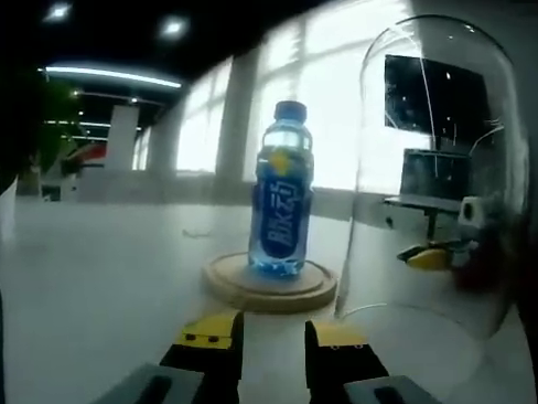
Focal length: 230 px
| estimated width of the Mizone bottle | 6.9 centimeters. |
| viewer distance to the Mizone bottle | 25.1 centimeters. |
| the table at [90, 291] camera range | 18.1 centimeters. |
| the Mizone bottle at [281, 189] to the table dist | 24.9 centimeters. |
